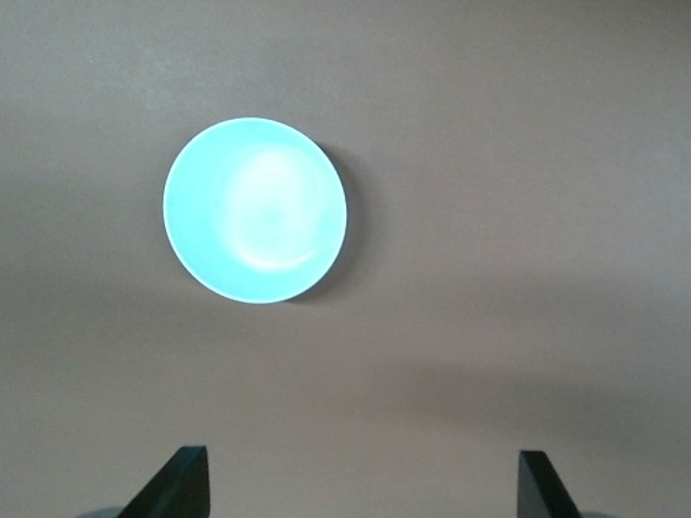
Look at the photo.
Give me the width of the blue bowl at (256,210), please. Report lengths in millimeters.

119 mm.

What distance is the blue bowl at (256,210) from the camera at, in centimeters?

37.8 cm.

